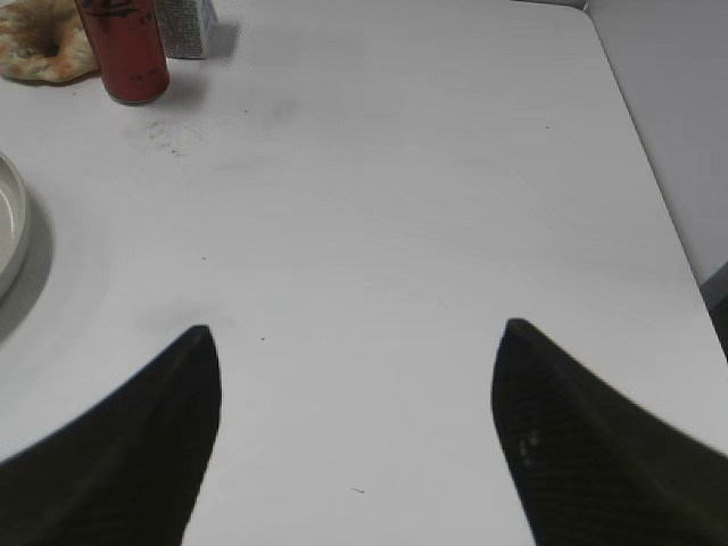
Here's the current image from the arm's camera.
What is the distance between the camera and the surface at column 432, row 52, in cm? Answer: About 56.8 centimetres.
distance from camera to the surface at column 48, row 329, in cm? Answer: About 35.4 centimetres.
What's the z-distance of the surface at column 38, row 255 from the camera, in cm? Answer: About 38.6 centimetres.
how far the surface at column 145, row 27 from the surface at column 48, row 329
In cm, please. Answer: About 24.5 centimetres.
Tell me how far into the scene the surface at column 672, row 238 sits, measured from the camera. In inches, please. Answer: About 17.3 inches.
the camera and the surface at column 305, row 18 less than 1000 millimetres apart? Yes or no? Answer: Yes.
